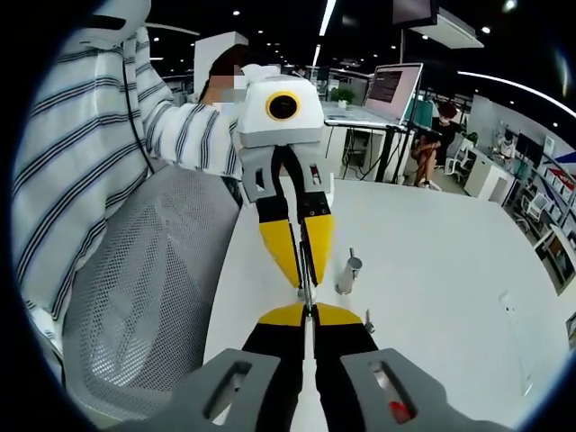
**i need the depth for the point at (x=162, y=337)**
16 cm.

**i need the depth for the point at (x=339, y=149)**
186 cm.

**i need the depth for the point at (x=423, y=209)**
46 cm.

**i need the depth for the point at (x=279, y=122)**
14 cm.

